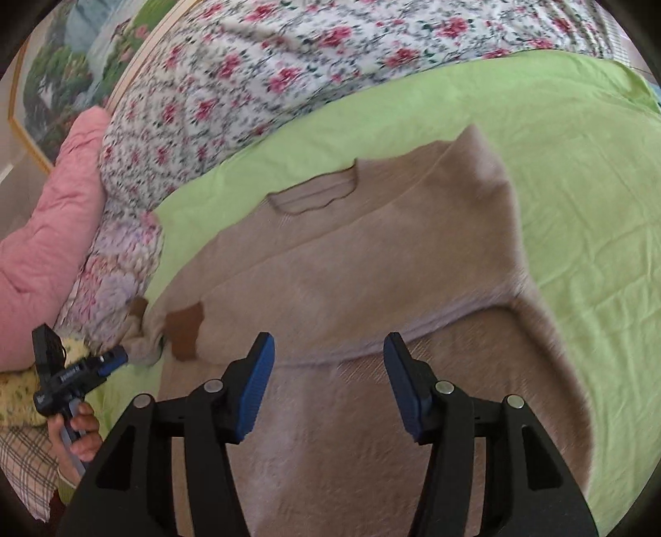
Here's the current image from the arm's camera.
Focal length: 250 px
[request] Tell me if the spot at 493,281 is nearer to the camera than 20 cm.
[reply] yes
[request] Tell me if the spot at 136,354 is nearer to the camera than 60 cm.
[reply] yes
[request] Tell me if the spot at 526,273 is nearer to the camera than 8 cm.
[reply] no
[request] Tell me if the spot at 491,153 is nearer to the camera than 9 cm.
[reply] no
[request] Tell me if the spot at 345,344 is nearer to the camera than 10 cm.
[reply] no
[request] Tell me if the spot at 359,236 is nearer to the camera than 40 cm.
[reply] yes
